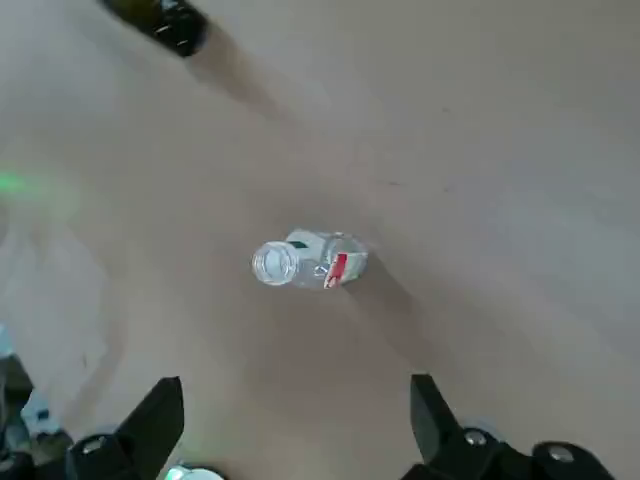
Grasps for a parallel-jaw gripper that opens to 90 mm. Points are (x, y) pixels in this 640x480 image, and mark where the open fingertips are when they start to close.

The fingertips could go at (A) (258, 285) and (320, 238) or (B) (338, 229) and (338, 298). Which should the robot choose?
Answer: A

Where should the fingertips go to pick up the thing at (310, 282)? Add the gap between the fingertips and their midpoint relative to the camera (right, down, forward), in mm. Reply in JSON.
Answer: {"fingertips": [[293, 232], [294, 296]], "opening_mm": 65, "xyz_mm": [-28, 23, 389]}

